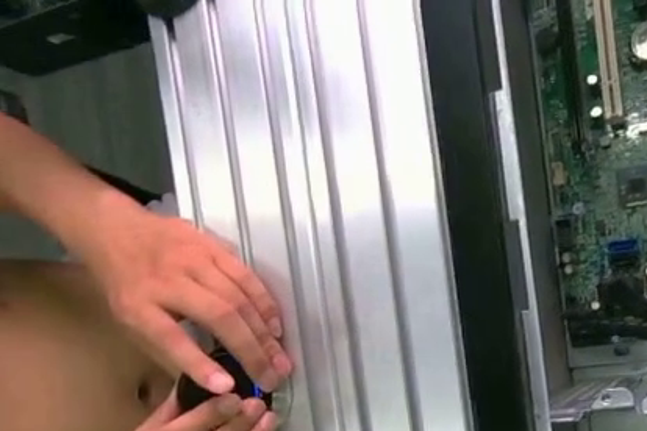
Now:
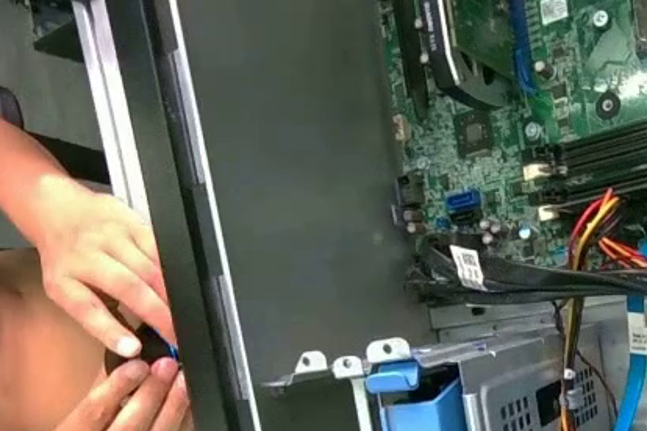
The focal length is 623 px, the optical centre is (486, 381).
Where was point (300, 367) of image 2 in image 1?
[599, 403]
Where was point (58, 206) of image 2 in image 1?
[126, 226]
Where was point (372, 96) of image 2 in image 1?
[537, 142]
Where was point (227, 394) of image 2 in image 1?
[526, 430]
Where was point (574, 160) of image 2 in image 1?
out of view
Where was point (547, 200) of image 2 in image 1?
out of view
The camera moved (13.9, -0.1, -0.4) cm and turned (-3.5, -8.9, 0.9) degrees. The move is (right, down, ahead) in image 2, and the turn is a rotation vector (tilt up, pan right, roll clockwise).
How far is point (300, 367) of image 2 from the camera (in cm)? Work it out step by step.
Match in image 1: (599, 403)
Lens distortion: small
Corrected for the turn = (599, 403) rotated by (3.5, 8.9, -0.9) degrees = (703, 362)
Shift in x = 703 - 300 = 403 px
Pixels from centre = 703 - 486 = 217 px
Depth = (focal length × move right - pixels from centre × move ahead) / shift = (623 × 13.9 - 217 × (-0.4)) / 403 = (8659.7 - (-86.8)) / 403 = 8746.5 / 403 = 21.7 cm
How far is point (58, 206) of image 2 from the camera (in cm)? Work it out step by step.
Match in image 1: (126, 226)
Lens distortion: too large to triangulate
Estimated depth ≈ 47.7 cm
